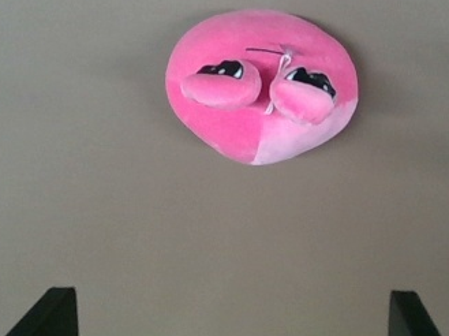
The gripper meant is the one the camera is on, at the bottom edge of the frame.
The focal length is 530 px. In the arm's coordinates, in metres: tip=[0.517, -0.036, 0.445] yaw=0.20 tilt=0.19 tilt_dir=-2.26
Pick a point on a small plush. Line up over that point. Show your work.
Small plush: pixel (261, 84)
Where the gripper would land: (306, 125)
Offset right in the picture ≈ -0.036 m
Offset up in the picture ≈ 0.037 m
Picture right, in the arm's axes = (cos(yaw), sin(yaw)) = (cos(0.20), sin(0.20)) = (0.980, 0.199)
Picture up, in the arm's axes = (-sin(yaw), cos(yaw)) = (-0.199, 0.980)
Move = offset right × picture right + offset up × picture up = -0.036 × (0.980, 0.199) + 0.037 × (-0.199, 0.980) = (-0.043, 0.029) m
Target = tip + move = (0.517, -0.036) + (-0.043, 0.029) = (0.474, -0.007) m
Distance to move = √((-0.043)² + 0.029²) = 0.052 m
Lined up before moving (within 0.02 m)? 0.052 ≥ 0.02, so no
